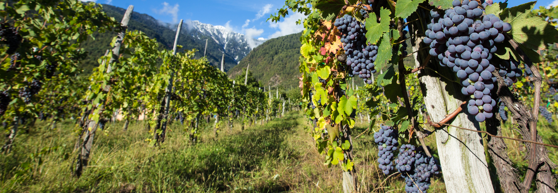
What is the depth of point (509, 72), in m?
0.67
